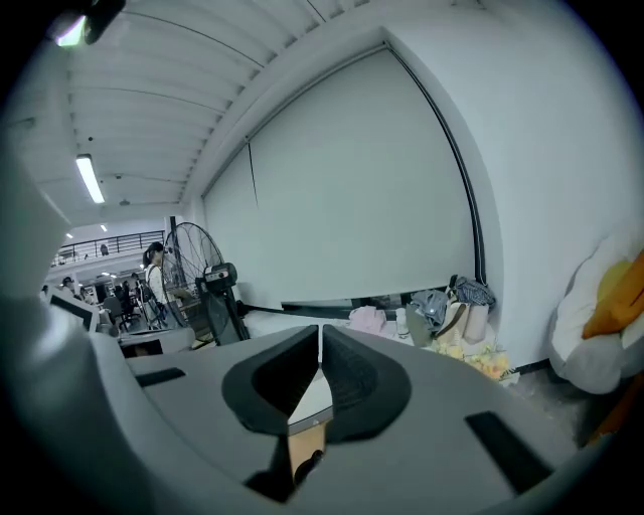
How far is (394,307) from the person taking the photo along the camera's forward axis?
1211 millimetres

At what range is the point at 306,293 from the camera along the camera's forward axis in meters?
1.387

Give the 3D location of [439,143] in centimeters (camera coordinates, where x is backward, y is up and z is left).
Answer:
(-67.8, 69.4, -71.0)

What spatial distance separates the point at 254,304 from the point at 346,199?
177.6 cm

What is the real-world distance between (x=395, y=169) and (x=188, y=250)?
4.007 meters

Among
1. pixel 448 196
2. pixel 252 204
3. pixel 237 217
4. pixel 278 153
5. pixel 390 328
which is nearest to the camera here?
pixel 448 196

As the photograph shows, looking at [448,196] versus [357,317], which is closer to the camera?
[448,196]

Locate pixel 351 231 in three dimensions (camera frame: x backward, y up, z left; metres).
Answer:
(-1.072, 0.171, -0.198)

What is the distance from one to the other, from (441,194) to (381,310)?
3.064ft

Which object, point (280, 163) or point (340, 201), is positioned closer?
point (340, 201)

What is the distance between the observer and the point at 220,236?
84.71 inches

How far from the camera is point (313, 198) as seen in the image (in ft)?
3.854

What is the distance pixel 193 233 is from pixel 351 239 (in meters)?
3.121

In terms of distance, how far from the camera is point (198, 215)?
2.389m

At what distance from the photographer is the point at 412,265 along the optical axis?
91.9 cm

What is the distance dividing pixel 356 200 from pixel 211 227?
100.58 inches

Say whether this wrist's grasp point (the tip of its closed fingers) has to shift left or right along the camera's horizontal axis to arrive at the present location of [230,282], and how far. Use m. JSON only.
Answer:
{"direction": "left", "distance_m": 0.590}

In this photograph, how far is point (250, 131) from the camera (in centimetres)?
141.5

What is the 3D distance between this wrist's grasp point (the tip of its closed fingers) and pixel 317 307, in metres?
1.627

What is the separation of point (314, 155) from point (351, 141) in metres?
0.321

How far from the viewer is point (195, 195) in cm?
235.6

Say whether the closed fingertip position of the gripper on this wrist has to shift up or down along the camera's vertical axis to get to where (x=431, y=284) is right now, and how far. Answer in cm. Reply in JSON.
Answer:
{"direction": "down", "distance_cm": 13.6}

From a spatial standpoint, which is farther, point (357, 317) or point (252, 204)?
point (252, 204)

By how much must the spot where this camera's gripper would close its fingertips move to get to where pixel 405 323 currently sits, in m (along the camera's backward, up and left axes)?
(-0.742, -0.374, -0.516)

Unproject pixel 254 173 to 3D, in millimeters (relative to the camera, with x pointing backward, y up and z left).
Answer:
(-1508, 926, 787)

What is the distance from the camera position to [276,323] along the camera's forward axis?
63.35 inches

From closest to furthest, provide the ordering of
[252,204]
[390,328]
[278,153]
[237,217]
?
[390,328] → [278,153] → [252,204] → [237,217]
